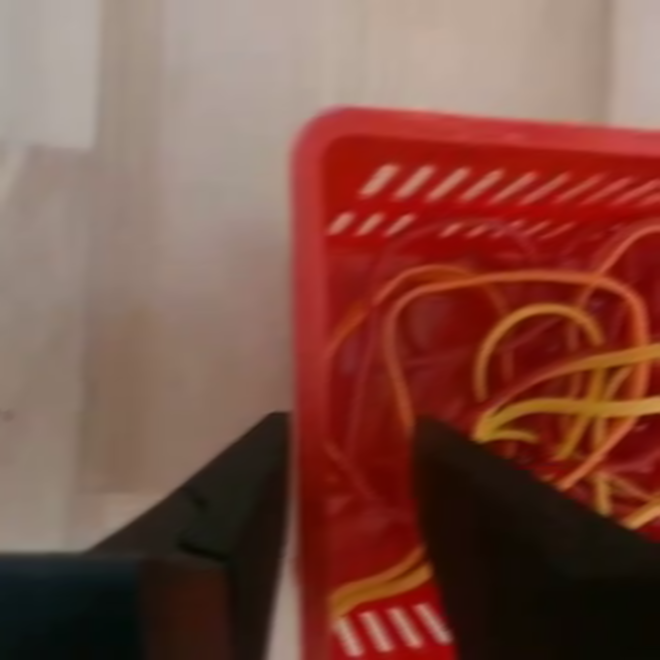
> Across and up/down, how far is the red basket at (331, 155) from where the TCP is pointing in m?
0.007 meters left, 0.050 meters up
